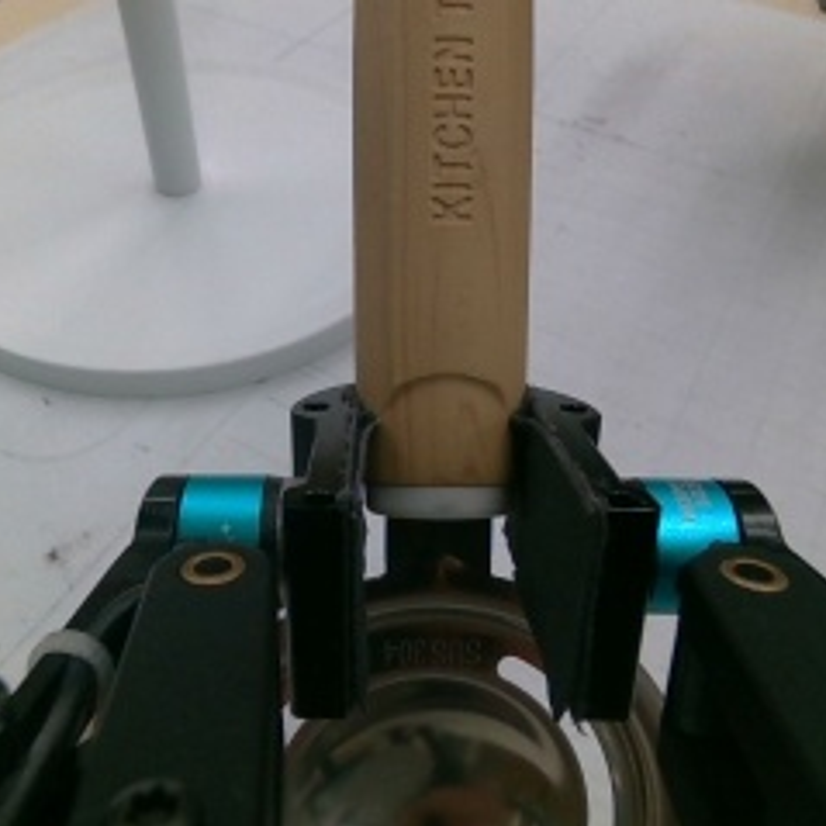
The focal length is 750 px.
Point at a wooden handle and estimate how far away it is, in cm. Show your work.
Location: (444, 50)
Opposite edges: (357, 243), (527, 243)
Size in the image = 527 - 357 = 170 px
True size ~ 1.9 cm
Depth = focal length * true size / size in the image = 750 * 1.9 / 170 = 8.4 cm
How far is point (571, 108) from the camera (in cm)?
36.9
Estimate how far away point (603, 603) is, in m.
0.07
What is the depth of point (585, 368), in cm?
26.0
